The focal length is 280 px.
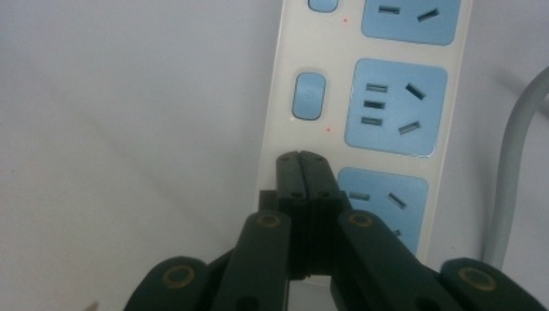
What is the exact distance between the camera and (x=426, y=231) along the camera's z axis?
0.356ft

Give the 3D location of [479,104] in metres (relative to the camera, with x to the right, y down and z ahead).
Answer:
(0.097, -0.024, 0.132)

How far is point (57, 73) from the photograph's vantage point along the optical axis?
150 mm

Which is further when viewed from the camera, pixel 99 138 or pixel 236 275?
pixel 99 138

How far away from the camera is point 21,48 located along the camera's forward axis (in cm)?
15.1

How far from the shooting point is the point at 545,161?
130 mm

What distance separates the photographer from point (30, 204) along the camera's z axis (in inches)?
6.09

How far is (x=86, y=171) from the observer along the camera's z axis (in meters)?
0.15

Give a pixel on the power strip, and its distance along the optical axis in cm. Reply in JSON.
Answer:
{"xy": [361, 97], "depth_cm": 10.8}

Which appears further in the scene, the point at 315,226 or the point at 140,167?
the point at 140,167

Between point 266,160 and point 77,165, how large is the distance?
0.12m

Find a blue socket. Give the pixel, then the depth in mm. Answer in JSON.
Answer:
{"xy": [396, 108], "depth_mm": 107}

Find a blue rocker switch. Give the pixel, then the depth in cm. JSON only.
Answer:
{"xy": [308, 96], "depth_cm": 11.1}

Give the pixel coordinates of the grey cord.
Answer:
[514,169]

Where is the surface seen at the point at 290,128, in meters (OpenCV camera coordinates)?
(0.007, -0.010, 0.112)

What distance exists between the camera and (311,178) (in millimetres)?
81

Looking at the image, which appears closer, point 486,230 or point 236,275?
point 236,275

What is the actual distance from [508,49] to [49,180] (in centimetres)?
24.1

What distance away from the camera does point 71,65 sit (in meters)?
0.15

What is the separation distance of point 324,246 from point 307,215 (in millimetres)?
11

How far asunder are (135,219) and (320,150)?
106 mm
